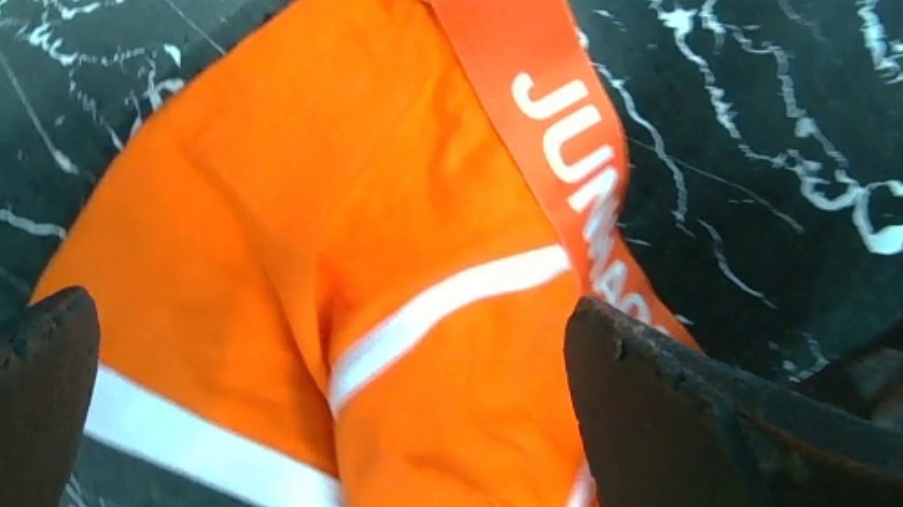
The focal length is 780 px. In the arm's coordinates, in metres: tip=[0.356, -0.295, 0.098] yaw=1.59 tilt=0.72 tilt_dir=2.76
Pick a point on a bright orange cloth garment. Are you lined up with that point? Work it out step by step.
Bright orange cloth garment: pixel (331, 257)
Spot straight below the gripper: (261, 235)
Offset right in the picture ~ 0.018 m
Offset up in the picture ~ -0.007 m
Picture right, in the arm's axes = (cos(yaw), sin(yaw)) = (cos(1.59), sin(1.59)) = (-0.019, 1.000)
Picture up, in the arm's axes = (-sin(yaw), cos(yaw)) = (-1.000, -0.019)
Move = offset right * picture right + offset up * picture up = 0.018 * (-0.019, 1.000) + (-0.007) * (-1.000, -0.019) = (0.007, 0.018) m
Goal = tip + move = (0.356, -0.295) + (0.007, 0.018) = (0.363, -0.277) m
Distance to move = sqrt(0.007**2 + 0.018**2) = 0.019 m
Lined up (within 0.02 m)? 0.019 < 0.02, so yes
